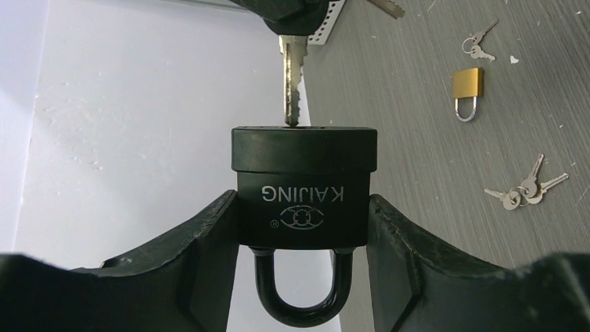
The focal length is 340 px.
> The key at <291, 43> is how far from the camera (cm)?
13.2 cm
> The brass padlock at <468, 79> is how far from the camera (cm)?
37.8 cm
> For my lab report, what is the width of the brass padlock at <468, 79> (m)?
0.032 m
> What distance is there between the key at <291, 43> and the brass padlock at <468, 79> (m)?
0.312 m
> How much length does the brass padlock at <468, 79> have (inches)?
2.3 in
